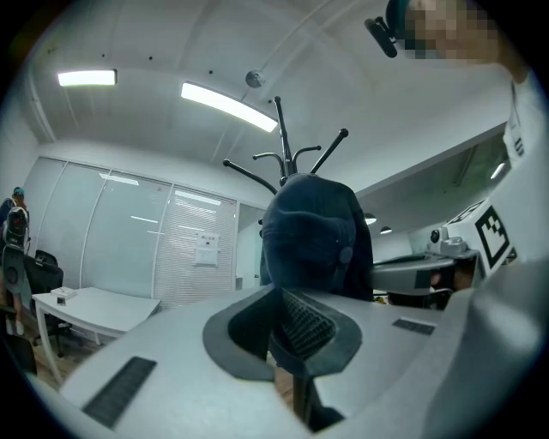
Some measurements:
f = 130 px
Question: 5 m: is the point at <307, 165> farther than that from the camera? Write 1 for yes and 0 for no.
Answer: 0

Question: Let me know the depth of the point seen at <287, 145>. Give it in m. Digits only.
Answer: 0.39

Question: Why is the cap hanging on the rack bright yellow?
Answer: The cap isn't bright yellow; it is dark navy blue.

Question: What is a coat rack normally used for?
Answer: It is used for hanging up coats, hats and similar items.

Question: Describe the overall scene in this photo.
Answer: This is a wide fisheye view of an indoor office-like room with glass partitions, white tables and bright ceiling lights. A dark cap hangs on a coat rack just beyond the gripper, and a person with a blurred face leans in at the upper right. Another person stands at the far left.

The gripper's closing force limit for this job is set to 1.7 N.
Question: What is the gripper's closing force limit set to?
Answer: 1.7 N

